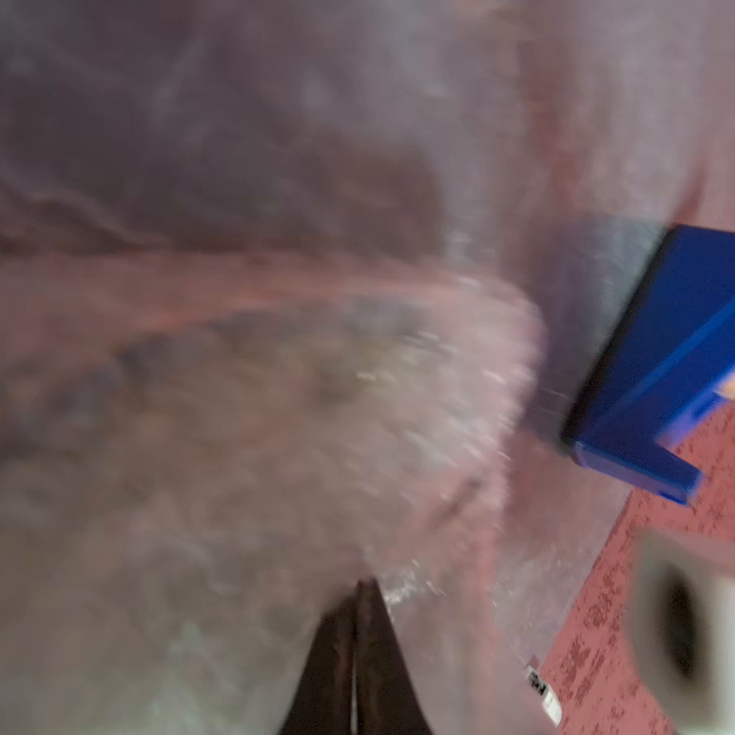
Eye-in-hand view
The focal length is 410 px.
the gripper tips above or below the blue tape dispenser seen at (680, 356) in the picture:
Below.
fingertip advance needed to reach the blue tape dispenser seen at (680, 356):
0.148 m.
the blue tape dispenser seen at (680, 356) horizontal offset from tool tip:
0.185 m to the right.
